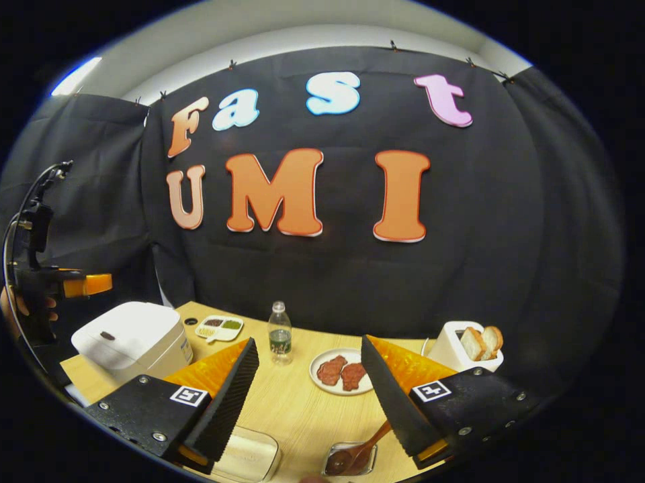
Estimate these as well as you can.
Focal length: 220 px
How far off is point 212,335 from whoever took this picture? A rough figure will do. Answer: In camera coordinates, point 212,335 has a depth of 0.59 meters.
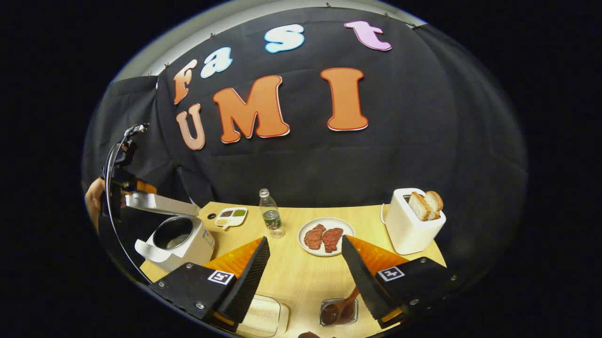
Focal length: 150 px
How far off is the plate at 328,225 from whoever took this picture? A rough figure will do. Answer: In camera coordinates, the plate at 328,225 has a depth of 0.53 meters.
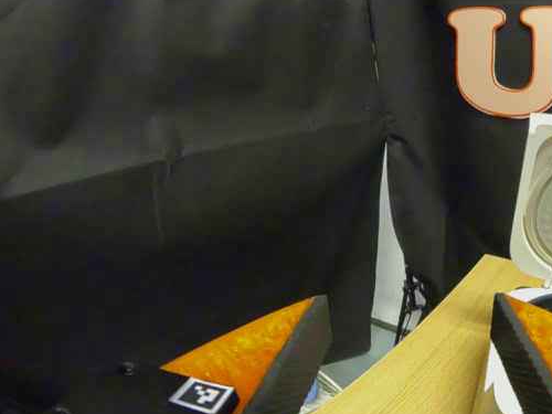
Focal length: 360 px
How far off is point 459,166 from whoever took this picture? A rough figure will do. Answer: In camera coordinates, point 459,166 has a depth of 0.87 meters.
